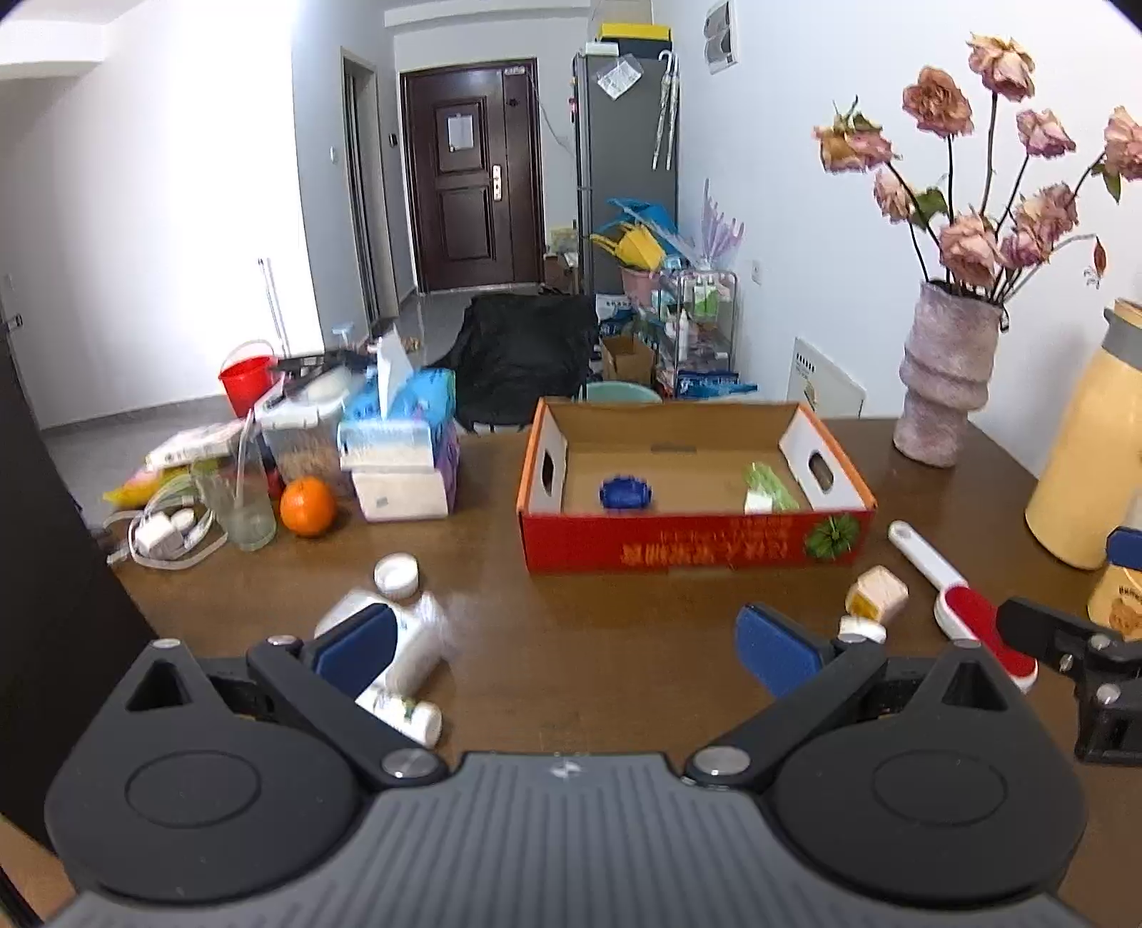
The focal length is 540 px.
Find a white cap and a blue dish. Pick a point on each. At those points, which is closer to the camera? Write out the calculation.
White cap: pixel (397, 575), depth ≈ 46.2 cm
Blue dish: pixel (627, 495), depth ≈ 55.4 cm
Compare the depths: 46.2 < 55.4
Answer: white cap
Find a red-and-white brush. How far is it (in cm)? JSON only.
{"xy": [964, 604], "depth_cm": 37.1}
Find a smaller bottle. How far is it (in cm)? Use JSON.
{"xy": [400, 711], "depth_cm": 32.8}
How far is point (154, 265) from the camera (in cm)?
216.6
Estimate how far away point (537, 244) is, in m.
4.38
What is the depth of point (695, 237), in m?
2.45
